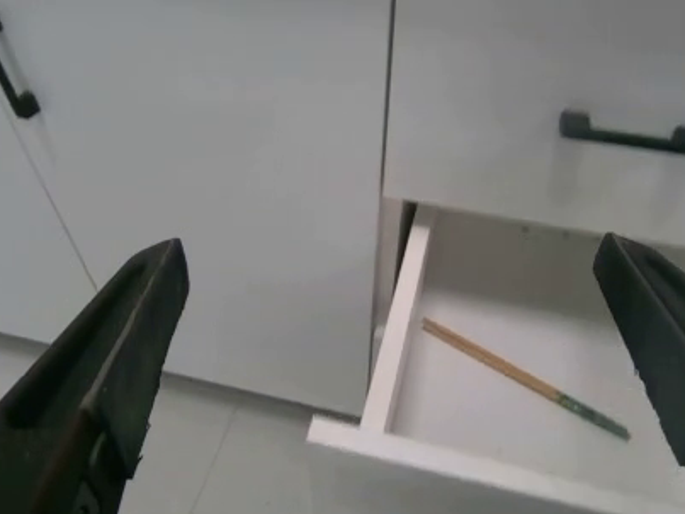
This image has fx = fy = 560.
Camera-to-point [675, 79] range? The camera is 36.8cm from point [675, 79].
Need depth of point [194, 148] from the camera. 51.8cm.
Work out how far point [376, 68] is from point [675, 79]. roughly 20.3cm
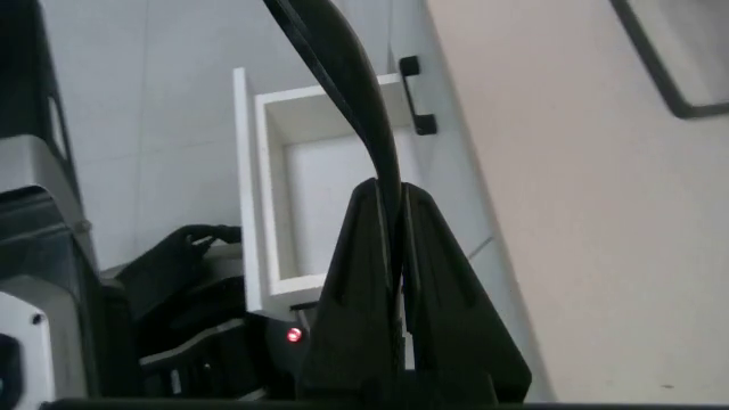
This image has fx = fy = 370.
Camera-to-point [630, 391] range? The camera is 20.4cm from point [630, 391].
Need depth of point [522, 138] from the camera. 26.2cm.
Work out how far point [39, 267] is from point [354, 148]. roughly 51.5cm
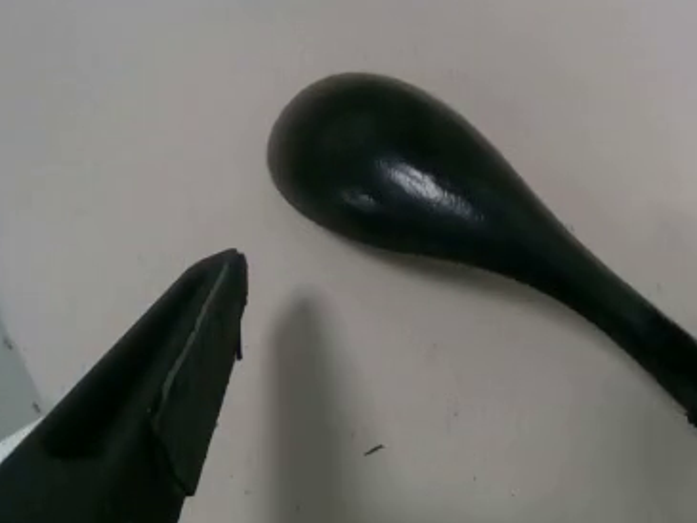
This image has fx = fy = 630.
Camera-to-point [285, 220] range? The camera is 17.3cm from point [285, 220].
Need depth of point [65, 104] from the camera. 18.9cm.
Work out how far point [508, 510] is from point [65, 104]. roughly 16.1cm
